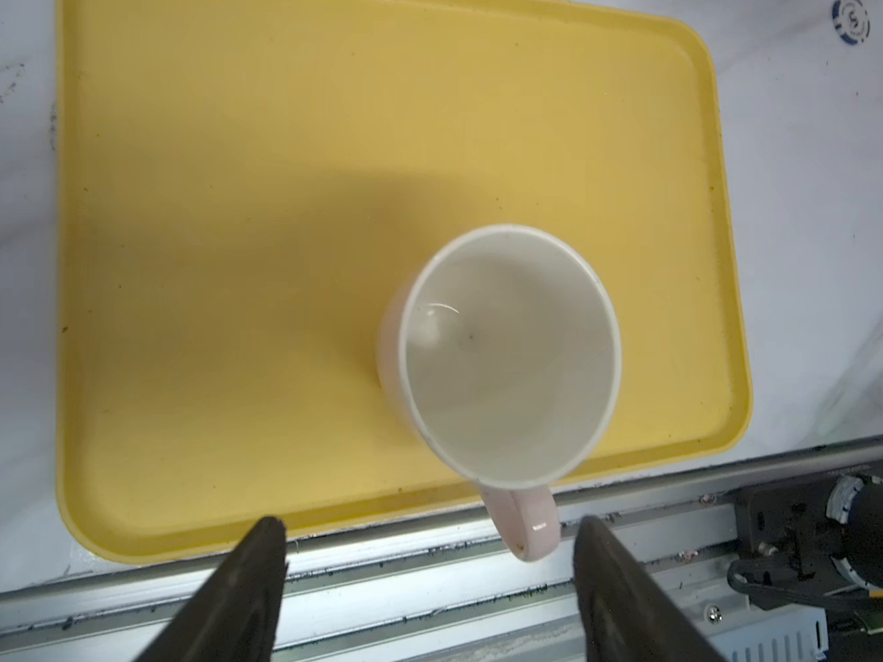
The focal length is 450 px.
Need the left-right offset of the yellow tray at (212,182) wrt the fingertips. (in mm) left: 105 millimeters
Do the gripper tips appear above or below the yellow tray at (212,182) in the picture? below
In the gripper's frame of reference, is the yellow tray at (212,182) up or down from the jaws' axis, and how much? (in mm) up: 34 millimeters
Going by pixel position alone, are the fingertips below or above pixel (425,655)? above
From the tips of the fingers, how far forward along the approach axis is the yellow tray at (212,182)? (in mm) 161 millimeters
